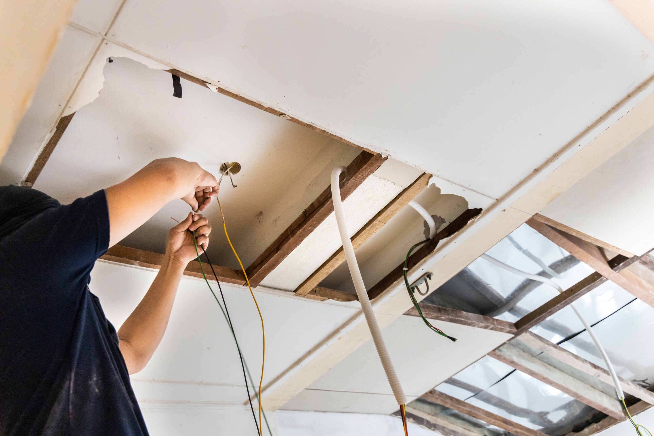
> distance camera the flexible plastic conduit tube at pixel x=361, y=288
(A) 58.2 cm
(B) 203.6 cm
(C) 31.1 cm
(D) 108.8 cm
(D)
